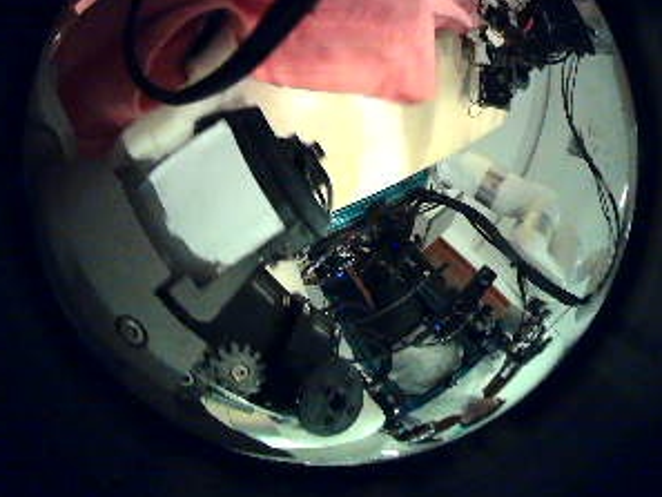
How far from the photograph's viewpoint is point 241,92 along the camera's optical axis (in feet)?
0.258

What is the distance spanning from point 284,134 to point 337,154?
0.213 feet

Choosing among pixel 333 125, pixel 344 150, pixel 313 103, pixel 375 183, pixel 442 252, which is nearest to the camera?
pixel 313 103

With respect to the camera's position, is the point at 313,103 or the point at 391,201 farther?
the point at 391,201

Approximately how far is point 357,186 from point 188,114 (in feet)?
0.675

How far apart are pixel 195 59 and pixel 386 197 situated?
1.239ft

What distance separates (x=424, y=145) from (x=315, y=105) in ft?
0.646

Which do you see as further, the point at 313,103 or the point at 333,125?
the point at 333,125

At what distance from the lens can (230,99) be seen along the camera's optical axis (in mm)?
80

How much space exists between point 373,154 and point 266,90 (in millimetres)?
146

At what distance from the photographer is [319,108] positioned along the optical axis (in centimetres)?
11.2

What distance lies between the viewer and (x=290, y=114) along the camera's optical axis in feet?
0.355

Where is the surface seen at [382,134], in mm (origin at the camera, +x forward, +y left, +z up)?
(162, -64, 127)

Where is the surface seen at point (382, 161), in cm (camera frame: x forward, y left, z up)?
(19.7, -7.0, 10.8)

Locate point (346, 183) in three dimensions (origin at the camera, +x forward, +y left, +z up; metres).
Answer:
(0.203, -0.020, 0.079)

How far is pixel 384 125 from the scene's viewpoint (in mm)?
153

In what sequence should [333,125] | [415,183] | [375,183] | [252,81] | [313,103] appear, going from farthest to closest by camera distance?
1. [415,183]
2. [375,183]
3. [333,125]
4. [313,103]
5. [252,81]

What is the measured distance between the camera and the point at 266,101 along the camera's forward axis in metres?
0.092

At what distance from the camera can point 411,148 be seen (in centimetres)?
20.1

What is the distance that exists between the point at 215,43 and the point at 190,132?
0.075m

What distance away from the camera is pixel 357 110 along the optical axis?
0.126 m

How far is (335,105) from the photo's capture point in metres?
0.115

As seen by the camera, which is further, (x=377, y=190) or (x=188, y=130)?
(x=377, y=190)
